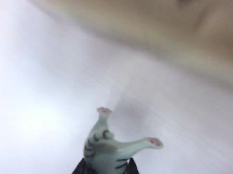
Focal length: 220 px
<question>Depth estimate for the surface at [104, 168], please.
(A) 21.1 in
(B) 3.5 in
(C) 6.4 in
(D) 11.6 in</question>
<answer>(B)</answer>
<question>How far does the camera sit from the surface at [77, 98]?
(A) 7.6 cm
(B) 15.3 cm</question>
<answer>(B)</answer>
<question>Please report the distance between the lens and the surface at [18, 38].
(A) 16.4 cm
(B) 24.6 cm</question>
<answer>(A)</answer>
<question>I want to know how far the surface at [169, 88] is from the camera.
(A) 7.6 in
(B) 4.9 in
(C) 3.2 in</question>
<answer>(B)</answer>
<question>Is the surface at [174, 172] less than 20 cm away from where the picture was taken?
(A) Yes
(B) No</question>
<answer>(A)</answer>
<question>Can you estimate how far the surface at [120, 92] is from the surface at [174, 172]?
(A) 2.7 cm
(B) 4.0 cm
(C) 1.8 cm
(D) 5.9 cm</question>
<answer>(D)</answer>
